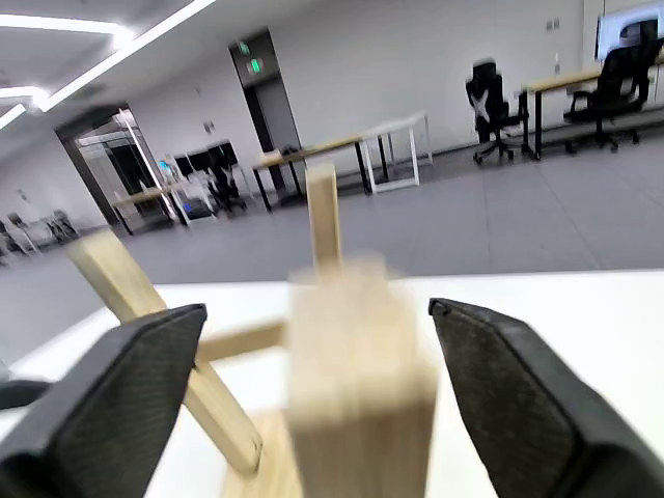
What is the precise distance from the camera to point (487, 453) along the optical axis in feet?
0.239

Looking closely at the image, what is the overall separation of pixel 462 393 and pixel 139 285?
6.69 inches

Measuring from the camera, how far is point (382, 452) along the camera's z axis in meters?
0.092

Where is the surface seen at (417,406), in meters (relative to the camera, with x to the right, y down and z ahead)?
(0.025, 0.037, 0.089)

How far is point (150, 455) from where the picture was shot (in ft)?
0.223

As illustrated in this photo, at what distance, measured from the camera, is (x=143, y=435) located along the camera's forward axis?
0.066 meters

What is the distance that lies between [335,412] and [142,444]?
47 millimetres

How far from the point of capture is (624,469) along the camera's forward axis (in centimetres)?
4.7

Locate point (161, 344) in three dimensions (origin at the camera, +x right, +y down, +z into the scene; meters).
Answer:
(-0.039, 0.016, 0.074)

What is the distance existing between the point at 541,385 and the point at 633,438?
14 mm

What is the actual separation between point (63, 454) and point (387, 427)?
0.239ft

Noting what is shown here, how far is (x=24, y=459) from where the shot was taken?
4.3 cm

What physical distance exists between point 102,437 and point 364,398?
61mm

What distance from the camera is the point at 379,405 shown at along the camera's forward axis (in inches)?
3.49

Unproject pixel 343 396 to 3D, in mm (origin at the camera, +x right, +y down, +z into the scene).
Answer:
(5, 35, 91)

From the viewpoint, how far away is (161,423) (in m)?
0.073

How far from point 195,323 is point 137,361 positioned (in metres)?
0.028

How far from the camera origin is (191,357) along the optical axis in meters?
0.091
